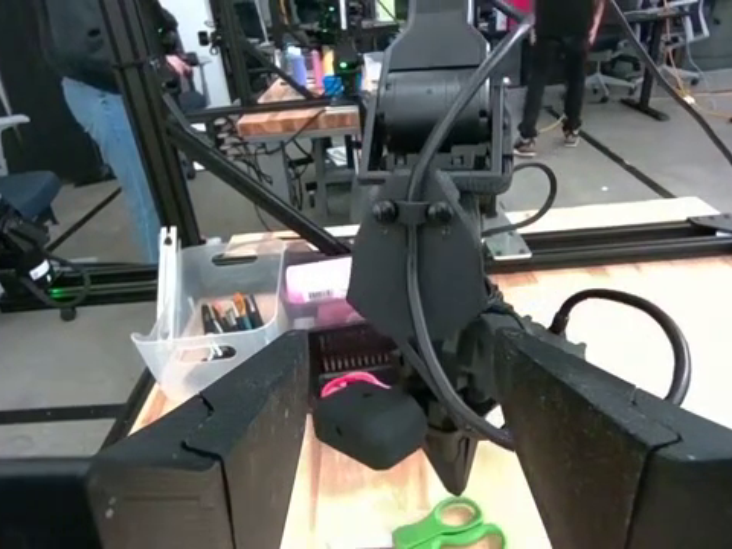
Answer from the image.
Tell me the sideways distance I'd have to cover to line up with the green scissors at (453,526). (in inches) right: 2.1 in
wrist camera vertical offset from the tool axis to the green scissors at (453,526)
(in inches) down: 9.6 in
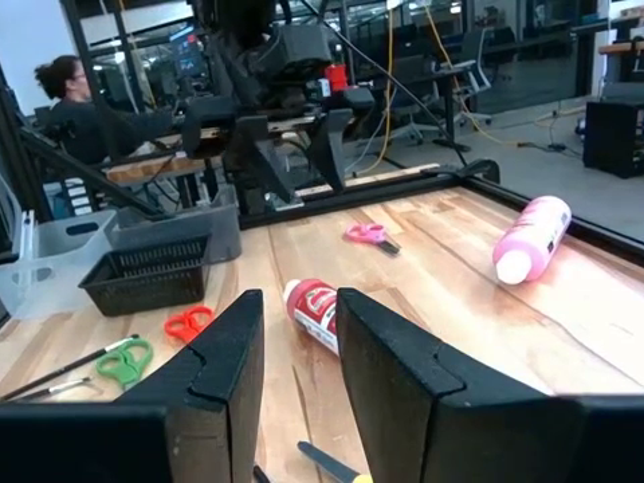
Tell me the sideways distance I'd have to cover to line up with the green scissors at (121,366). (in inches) left: 6.0 in
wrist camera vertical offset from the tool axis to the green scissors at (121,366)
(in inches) down: 8.3 in
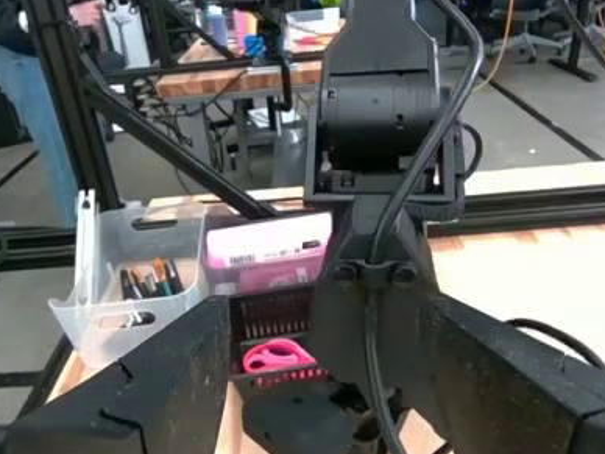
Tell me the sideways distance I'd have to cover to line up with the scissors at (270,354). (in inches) left: 1.1 in
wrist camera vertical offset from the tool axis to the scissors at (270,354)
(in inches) down: 8.6 in
